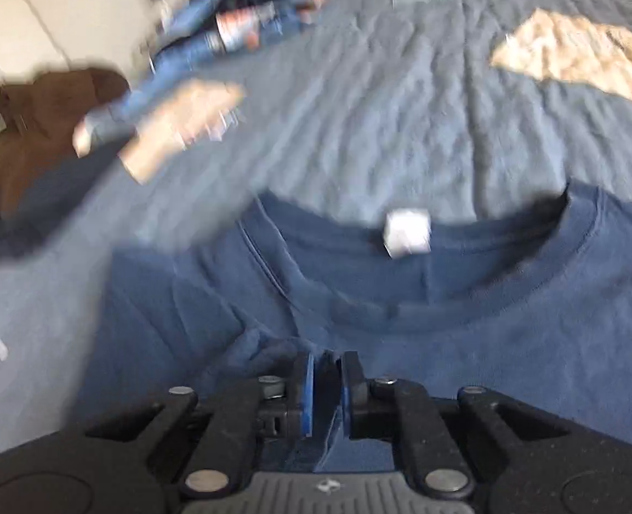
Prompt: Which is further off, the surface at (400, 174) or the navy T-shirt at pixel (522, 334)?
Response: surface at (400, 174)

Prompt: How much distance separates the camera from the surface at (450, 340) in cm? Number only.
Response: 18.3

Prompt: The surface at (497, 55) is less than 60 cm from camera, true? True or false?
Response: true

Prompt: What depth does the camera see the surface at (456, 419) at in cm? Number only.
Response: 8.5

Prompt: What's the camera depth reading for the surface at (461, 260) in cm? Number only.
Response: 20.9

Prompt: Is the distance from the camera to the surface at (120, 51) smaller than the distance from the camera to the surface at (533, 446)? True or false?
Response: false

